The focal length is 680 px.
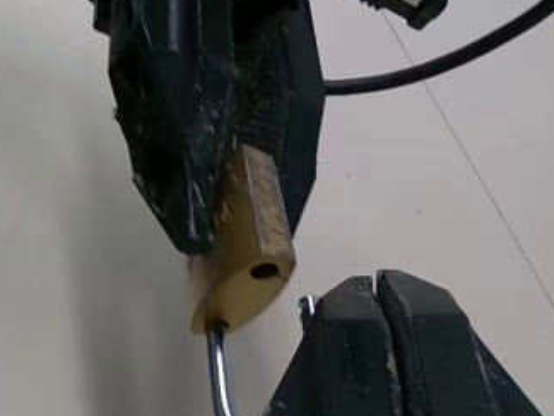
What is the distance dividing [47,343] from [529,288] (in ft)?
0.896

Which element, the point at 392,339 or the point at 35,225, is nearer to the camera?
the point at 392,339

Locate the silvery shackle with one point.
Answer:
(223,399)

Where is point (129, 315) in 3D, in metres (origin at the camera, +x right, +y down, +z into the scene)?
(-0.054, 0.040, 0.249)

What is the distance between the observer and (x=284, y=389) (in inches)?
2.81

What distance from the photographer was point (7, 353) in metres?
0.219

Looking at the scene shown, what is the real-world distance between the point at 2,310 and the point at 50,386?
0.032 m

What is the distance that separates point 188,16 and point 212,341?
0.054 m

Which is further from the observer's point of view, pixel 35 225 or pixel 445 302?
pixel 35 225

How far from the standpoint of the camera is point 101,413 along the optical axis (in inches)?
8.63

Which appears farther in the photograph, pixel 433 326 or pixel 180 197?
pixel 180 197

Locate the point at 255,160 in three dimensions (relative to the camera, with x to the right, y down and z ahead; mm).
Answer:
(-3, -8, 112)

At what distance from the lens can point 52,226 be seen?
261mm

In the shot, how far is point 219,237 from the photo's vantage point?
0.107 metres

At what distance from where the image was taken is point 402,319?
7.7 centimetres

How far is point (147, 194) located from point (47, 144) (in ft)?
0.638

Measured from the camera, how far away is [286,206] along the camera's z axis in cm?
11.9

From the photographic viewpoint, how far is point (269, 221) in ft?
0.344
